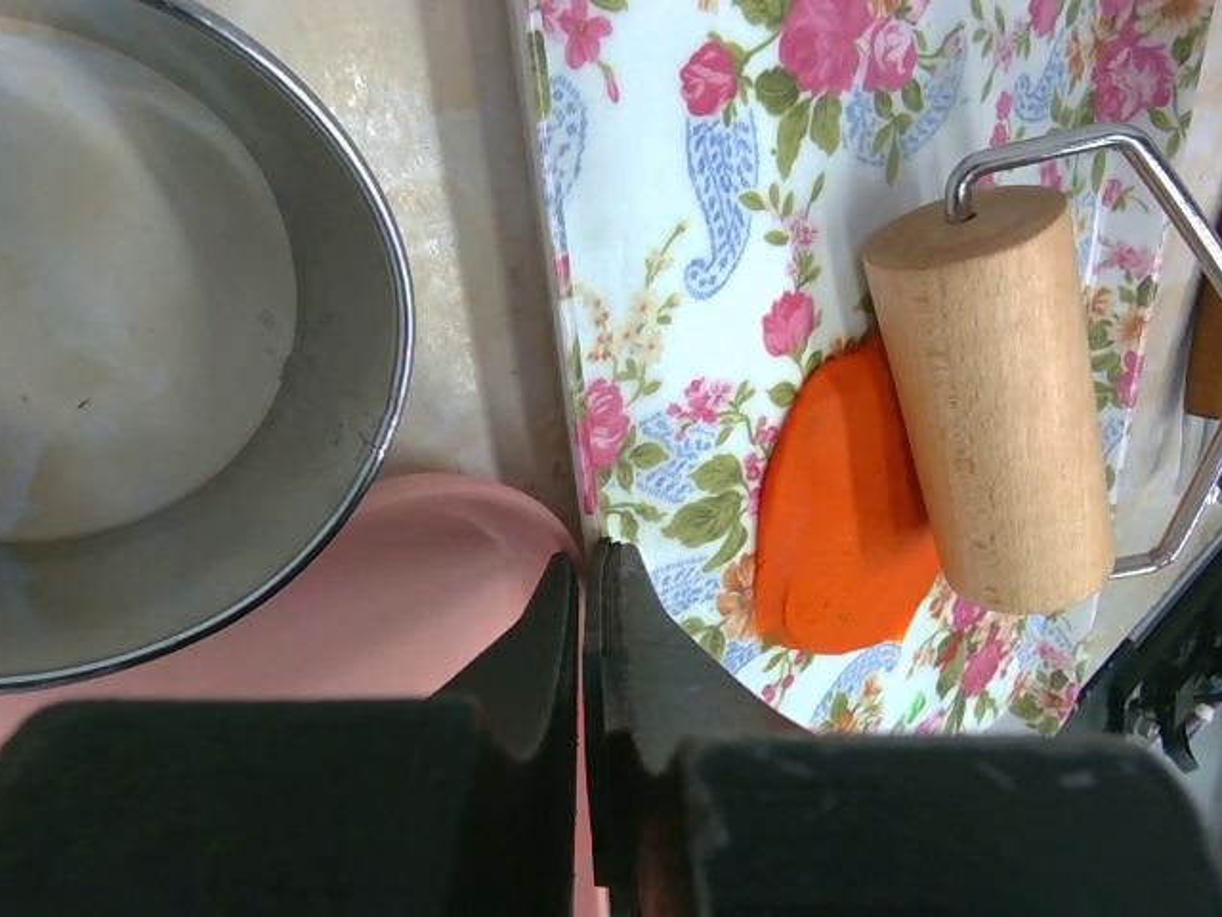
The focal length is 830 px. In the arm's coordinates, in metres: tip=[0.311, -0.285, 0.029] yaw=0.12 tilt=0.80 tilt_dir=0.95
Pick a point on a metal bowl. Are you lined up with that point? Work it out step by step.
Metal bowl: pixel (21, 325)
Going straight down, the gripper lands at: (583, 557)
Error right in the image ~ -0.079 m
Error up in the image ~ 0.048 m
Image right, in the arm's axes = (cos(yaw), sin(yaw)) = (cos(0.12), sin(0.12)) = (0.993, 0.120)
Image up, in the arm's axes = (-sin(yaw), cos(yaw)) = (-0.120, 0.993)
Move = error right * image right + error up * image up = -0.079 * (0.993, 0.120) + 0.048 * (-0.120, 0.993) = (-0.084, 0.038) m
New position = tip + move = (0.311, -0.285) + (-0.084, 0.038) = (0.227, -0.247) m
Distance to move = sqrt((-0.084)**2 + 0.038**2) = 0.092 m
Lined up (within 0.02 m)? 0.092 >= 0.02, so no
